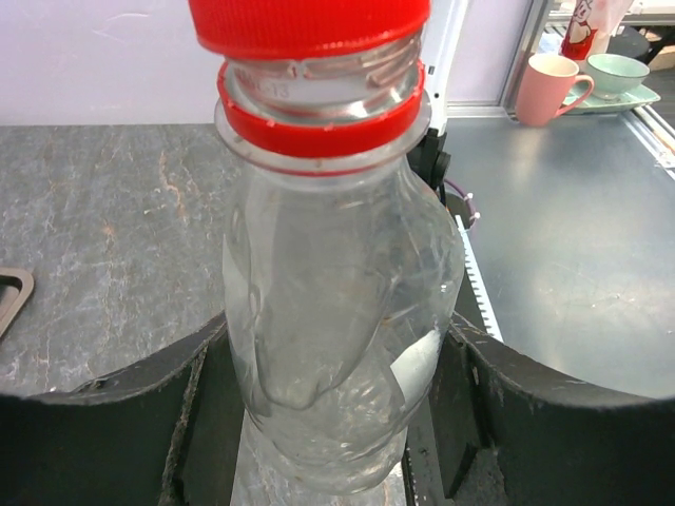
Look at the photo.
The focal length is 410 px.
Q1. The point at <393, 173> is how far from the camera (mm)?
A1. 82 millimetres

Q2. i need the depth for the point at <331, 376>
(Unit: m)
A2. 0.082 metres

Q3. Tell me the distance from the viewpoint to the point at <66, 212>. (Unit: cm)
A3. 59.1 centimetres

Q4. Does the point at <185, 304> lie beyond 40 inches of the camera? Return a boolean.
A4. false

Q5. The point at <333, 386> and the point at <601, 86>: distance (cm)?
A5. 92.9 centimetres

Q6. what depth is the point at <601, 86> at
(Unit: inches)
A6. 30.9 inches

